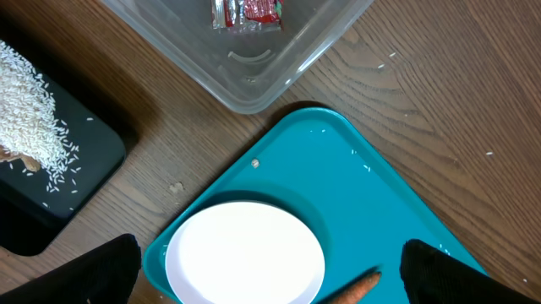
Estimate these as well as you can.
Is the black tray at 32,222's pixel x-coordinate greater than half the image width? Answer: no
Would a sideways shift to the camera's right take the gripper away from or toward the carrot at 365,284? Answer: toward
